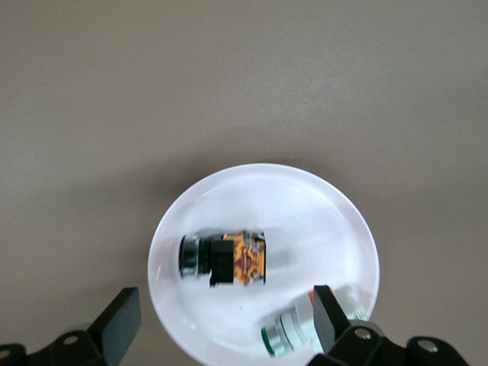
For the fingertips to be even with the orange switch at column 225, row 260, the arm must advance 6.3 cm.
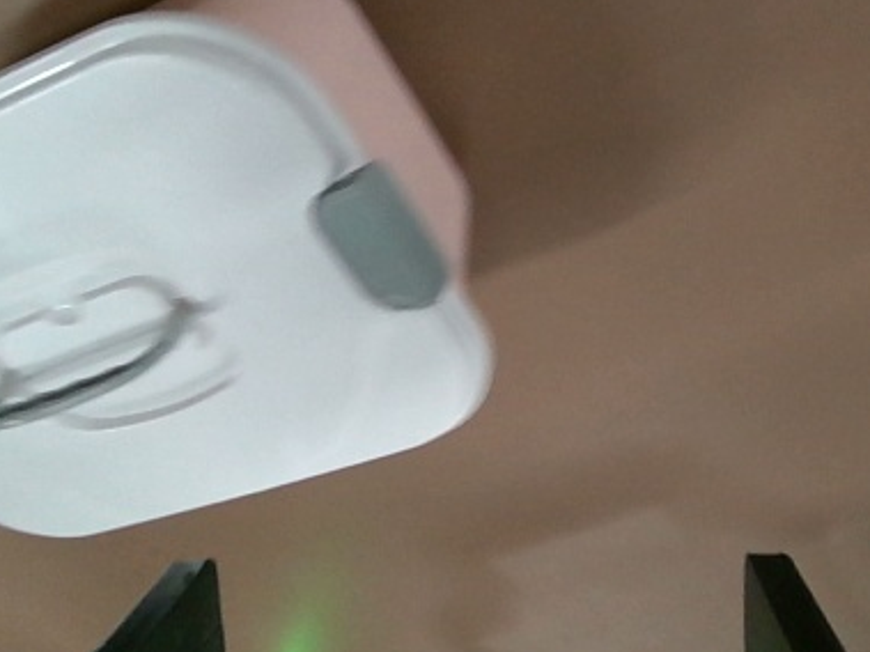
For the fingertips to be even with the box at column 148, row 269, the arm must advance 22.0 cm.
